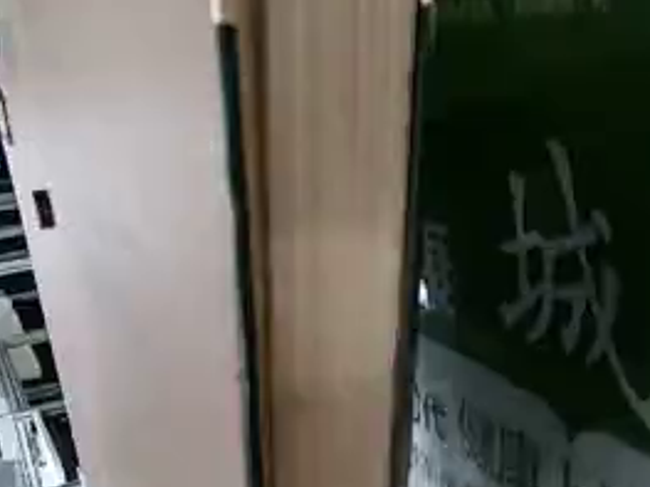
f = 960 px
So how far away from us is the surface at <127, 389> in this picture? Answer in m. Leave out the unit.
1.089
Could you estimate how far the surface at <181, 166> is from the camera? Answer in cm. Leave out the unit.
62.9
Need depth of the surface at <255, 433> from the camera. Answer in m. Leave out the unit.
0.092
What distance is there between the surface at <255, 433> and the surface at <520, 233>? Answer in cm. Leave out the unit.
11.0
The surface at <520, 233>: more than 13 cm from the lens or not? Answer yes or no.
Yes.
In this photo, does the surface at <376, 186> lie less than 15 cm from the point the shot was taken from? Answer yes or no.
Yes.
